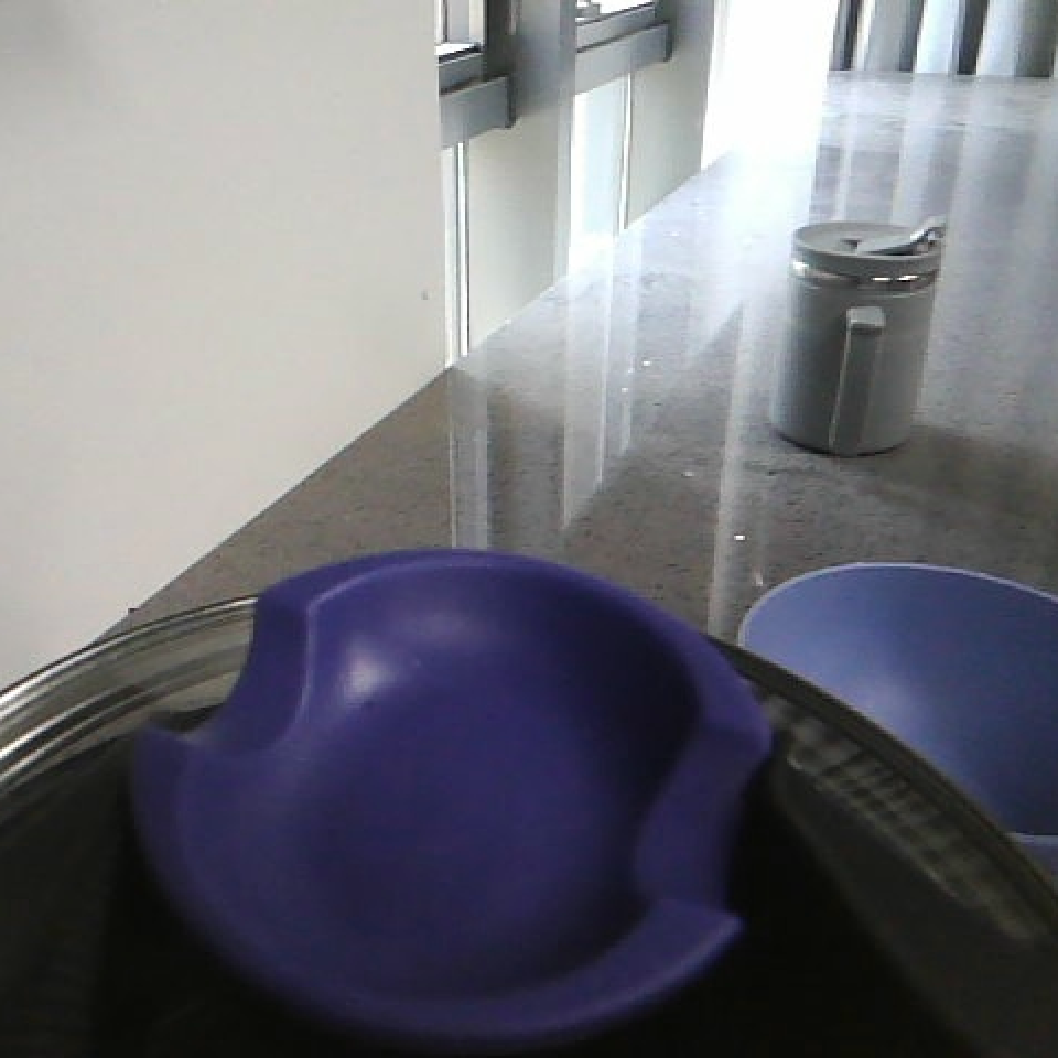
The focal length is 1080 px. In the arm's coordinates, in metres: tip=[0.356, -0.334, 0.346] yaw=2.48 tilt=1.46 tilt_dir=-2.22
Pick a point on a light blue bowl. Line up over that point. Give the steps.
Light blue bowl: pixel (981, 686)
Going straight down, the gripper lands at: (449, 793)
Error right in the picture ≈ 0.196 m
Error up in the picture ≈ 0.250 m
Picture right, in the arm's axes = (cos(yaw), sin(yaw)) = (cos(2.48), sin(2.48)) = (-0.789, 0.614)
Picture up, in the arm's axes = (-sin(yaw), cos(yaw)) = (-0.614, -0.789)
Move = error right × picture right + error up × picture up = 0.196 × (-0.789, 0.614) + 0.250 × (-0.614, -0.789) = (-0.308, -0.077) m
New position = tip + move = (0.356, -0.334) + (-0.308, -0.077) = (0.048, -0.411) m
Length of the move = √((-0.308)² + (-0.077)²) = 0.317 m
Lined up already (within 0.02 m)? 0.317 ≥ 0.02, so no
